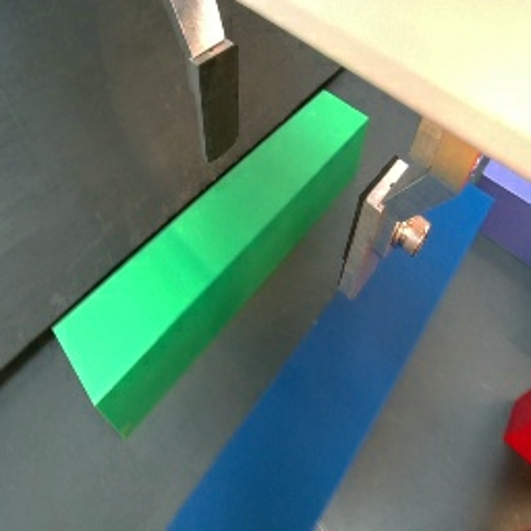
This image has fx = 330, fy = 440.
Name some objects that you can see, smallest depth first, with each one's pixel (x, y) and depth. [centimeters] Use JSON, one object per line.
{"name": "blue rectangular block", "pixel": [287, 461], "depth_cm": 11.7}
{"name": "green rectangular block", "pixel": [129, 339], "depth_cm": 13.9}
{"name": "purple block", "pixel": [507, 225], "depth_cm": 20.0}

